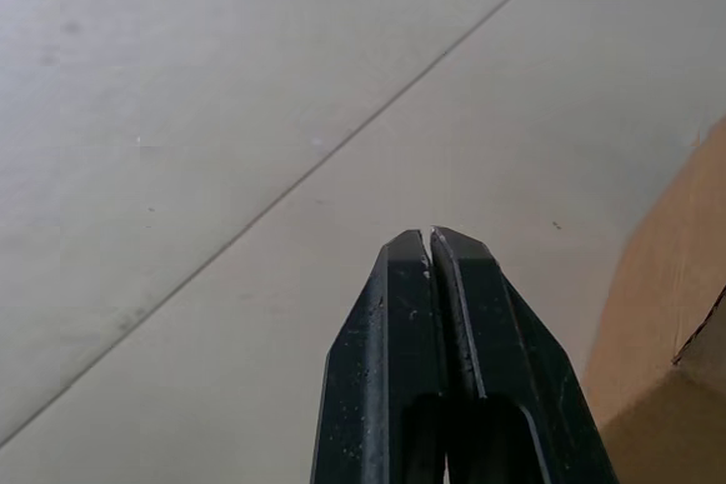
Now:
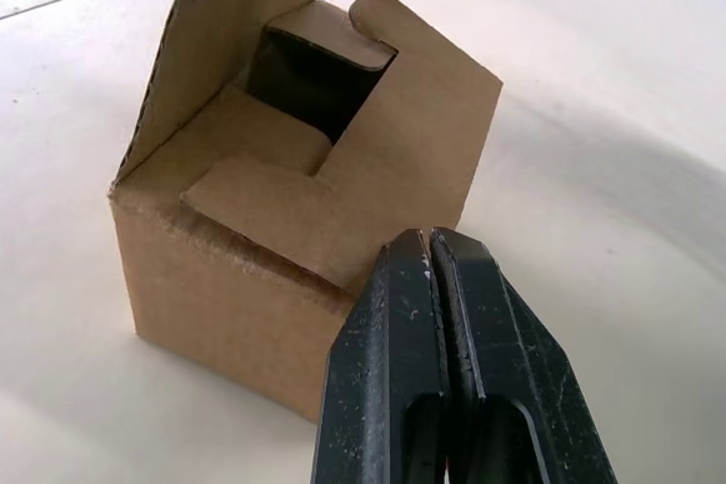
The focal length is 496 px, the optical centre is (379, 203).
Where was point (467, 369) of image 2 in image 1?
on the gripper
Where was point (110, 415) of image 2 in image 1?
out of view
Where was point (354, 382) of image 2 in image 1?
on the gripper
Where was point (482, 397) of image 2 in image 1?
on the gripper
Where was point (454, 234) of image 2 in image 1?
on the gripper
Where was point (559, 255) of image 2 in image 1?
out of view
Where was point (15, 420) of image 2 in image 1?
out of view
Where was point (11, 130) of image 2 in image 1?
hidden
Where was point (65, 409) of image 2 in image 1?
out of view
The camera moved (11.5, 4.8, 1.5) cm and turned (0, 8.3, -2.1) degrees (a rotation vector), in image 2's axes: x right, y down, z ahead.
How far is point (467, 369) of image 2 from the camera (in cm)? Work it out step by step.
In image 1: it moves with the camera, so can't triangulate
Estimated depth ≈ 6.0 cm
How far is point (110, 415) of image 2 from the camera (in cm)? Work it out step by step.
In image 1: out of view, so can't triangulate
Estimated depth ≈ 11.6 cm
